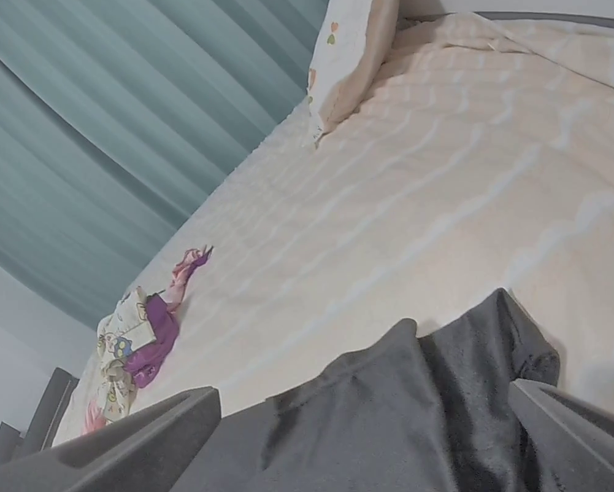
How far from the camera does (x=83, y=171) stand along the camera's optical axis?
171.6 centimetres

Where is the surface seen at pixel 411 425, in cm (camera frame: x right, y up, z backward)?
(5.1, -9.3, -14.5)

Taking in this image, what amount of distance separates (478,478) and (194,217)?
145.1 cm

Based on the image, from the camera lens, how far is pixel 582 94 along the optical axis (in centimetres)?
18.3

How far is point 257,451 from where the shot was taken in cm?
22.3

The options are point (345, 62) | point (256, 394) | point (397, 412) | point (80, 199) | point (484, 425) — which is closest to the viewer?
point (484, 425)

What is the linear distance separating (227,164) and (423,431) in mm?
1755

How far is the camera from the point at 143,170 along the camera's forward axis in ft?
5.715

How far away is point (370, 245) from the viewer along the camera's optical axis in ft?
0.954

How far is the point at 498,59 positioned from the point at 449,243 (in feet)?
0.907

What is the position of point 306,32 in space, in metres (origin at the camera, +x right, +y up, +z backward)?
(-0.030, 1.017, -1.343)

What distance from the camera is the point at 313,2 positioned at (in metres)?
1.260

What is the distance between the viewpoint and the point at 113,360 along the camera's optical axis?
528 mm

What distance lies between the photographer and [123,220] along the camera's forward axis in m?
1.916

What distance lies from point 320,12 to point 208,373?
1.554 m

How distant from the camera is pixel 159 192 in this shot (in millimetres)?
1821

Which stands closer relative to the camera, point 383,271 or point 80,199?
point 383,271

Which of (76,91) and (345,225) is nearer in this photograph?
(345,225)

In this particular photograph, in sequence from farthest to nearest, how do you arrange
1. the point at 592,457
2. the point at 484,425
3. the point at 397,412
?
the point at 397,412
the point at 484,425
the point at 592,457

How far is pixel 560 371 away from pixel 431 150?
0.846 feet

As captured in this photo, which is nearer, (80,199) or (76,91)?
(76,91)

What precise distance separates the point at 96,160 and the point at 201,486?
77.57 inches

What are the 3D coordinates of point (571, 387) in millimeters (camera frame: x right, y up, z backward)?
(112, -64, -102)
